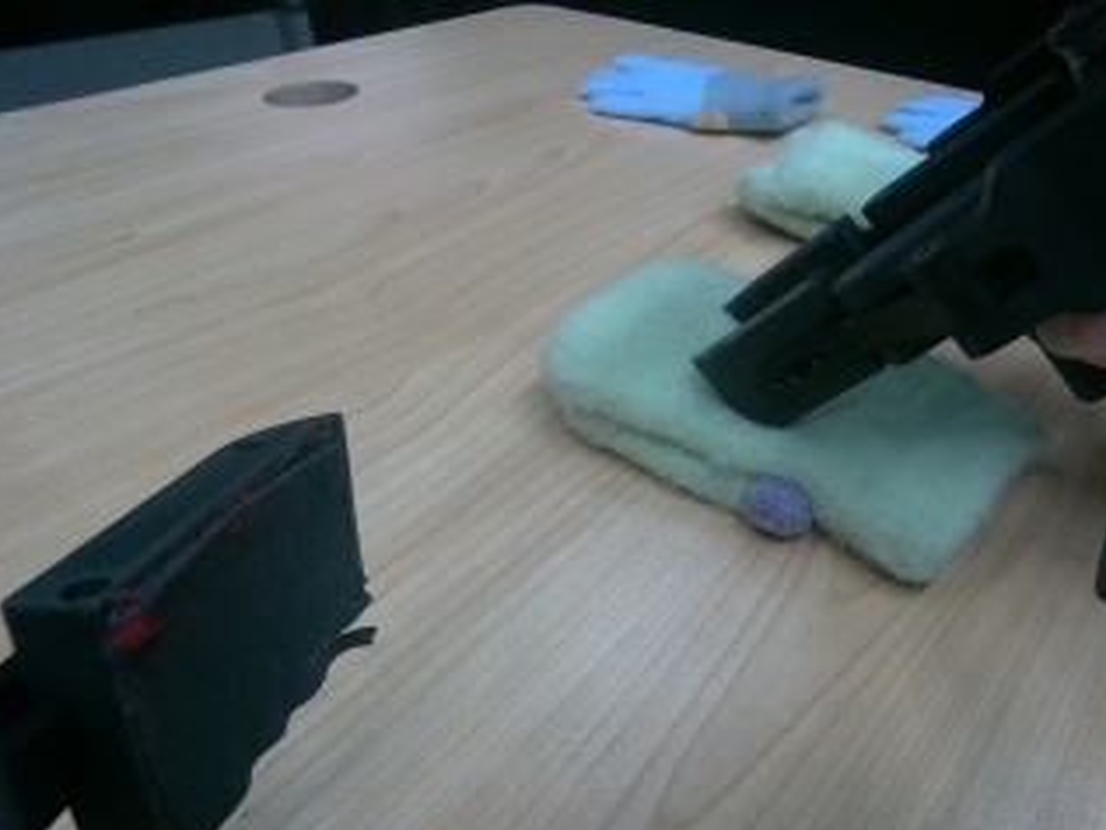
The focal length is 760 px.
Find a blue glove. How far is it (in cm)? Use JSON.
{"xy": [705, 96], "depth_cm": 37.6}
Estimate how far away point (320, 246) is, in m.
0.272
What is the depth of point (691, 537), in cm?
16.8
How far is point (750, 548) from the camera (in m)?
0.166
